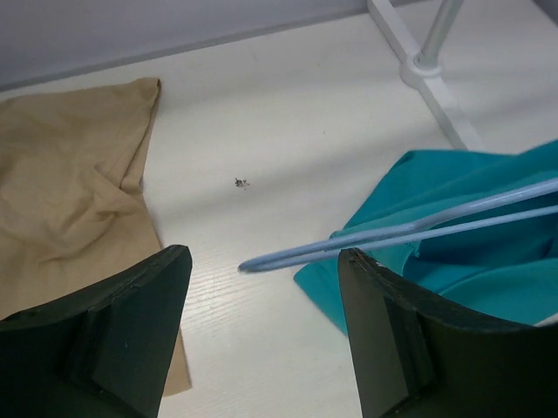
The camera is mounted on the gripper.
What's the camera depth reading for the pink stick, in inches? Not found
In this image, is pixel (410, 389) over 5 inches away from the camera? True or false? False
